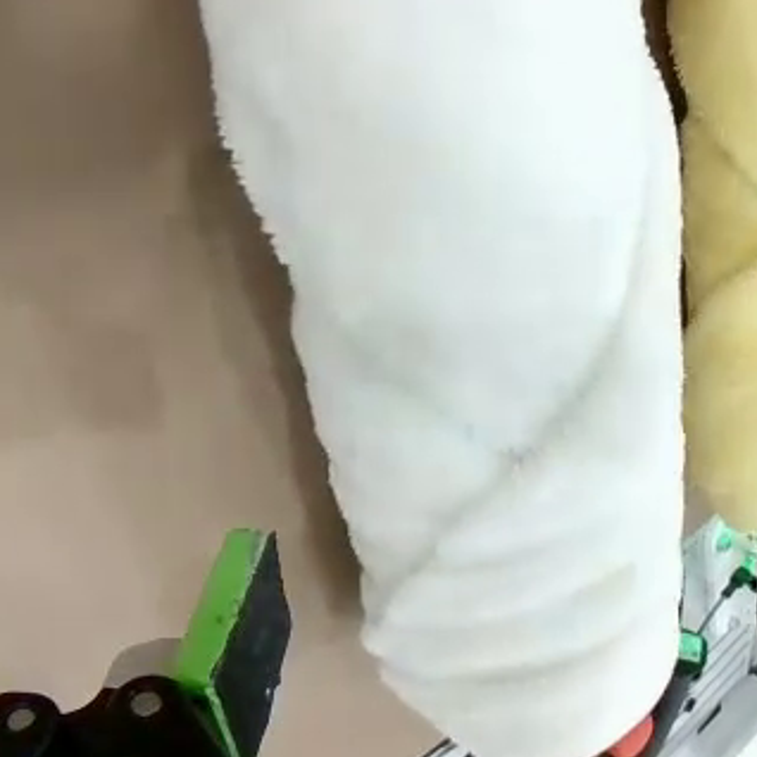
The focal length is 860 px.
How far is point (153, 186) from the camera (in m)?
0.16
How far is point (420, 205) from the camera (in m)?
0.13
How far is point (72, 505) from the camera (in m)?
0.16
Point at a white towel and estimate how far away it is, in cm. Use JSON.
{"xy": [446, 110], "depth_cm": 12.8}
